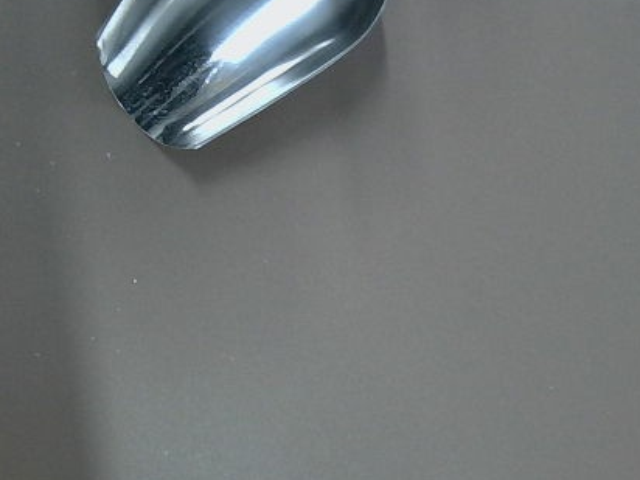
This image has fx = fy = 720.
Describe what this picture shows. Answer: A shiny metal scoop, partly cut off by the top edge, lies on a mostly empty grey surface with a few tiny specks.
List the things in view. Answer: A shiny metal scoop, a plain surface
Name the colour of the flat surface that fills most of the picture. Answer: Grey
How far back from the lens is the surface at (x=564, y=401) (millimetres)? Answer: approximately 375 millimetres
depth from camera for the metal scoop @ (x=255, y=17)
I need it in millimetres. Answer: approximately 328 millimetres
